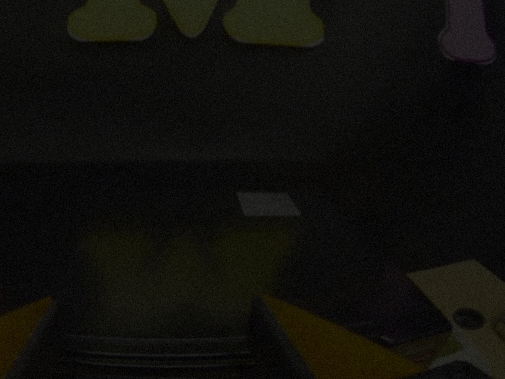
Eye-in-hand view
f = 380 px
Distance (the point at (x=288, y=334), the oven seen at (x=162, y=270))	122 millimeters.
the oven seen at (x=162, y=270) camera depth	224 millimeters.
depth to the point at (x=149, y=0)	417 millimeters.
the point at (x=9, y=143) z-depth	409 millimeters.
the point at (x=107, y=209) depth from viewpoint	296 millimeters.
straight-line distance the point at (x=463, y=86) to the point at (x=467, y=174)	184 millimeters.
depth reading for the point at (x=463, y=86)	575 millimeters.
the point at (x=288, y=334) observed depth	123 millimeters.
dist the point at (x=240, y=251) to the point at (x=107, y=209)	120 millimeters.
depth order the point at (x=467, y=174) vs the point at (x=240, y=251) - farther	The point at (x=467, y=174).
